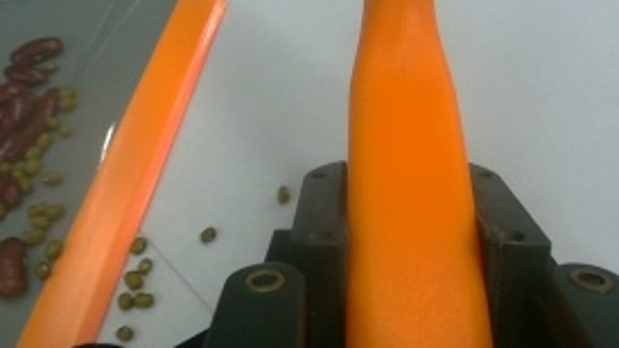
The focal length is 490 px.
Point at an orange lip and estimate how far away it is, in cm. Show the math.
Position in the image: (118, 199)
Edges: (78, 214), (131, 239)
Span in pixels = sqrt((131 - 78)**2 + (239 - 214)**2) = 59 px
Actual span ~ 1.9 cm
Depth = focal length * actual span / span in pixels = 490 * 1.9 / 59 = 15.8 cm
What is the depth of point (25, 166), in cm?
15.8
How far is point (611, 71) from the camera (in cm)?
19.4
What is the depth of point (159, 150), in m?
0.163
